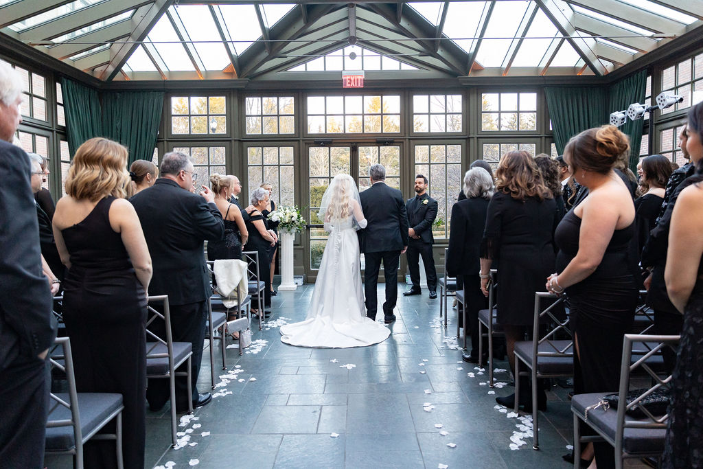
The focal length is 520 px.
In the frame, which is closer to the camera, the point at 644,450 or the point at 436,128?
the point at 644,450

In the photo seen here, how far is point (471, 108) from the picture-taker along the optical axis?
906 cm

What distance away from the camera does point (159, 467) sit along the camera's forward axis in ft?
8.52

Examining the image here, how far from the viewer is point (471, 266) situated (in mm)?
4320

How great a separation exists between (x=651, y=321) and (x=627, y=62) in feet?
19.9

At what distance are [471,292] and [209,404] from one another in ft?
7.48

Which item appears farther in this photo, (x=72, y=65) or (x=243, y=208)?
(x=243, y=208)

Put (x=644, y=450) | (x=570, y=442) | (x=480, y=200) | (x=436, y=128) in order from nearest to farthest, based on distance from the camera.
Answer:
(x=644, y=450), (x=570, y=442), (x=480, y=200), (x=436, y=128)

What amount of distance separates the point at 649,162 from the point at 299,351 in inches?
127

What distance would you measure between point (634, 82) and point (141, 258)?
26.1 feet

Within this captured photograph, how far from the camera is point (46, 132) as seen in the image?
7434 mm

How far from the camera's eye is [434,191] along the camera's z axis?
9.14 m

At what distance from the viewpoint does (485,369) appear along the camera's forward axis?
4.24 m

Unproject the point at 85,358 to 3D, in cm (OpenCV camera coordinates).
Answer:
(-117, 55, 229)

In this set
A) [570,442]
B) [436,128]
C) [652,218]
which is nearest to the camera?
[570,442]

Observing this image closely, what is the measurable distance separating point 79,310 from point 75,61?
23.3 ft

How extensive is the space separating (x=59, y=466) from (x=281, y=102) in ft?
24.3

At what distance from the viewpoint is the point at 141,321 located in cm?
234

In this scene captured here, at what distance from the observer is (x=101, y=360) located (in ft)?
7.50

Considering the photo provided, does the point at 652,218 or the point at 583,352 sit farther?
the point at 652,218

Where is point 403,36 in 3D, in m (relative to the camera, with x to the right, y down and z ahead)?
(0.86, -3.29, 8.61)

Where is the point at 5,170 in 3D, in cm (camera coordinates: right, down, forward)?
(-90, -17, 134)

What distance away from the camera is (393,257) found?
5.93m
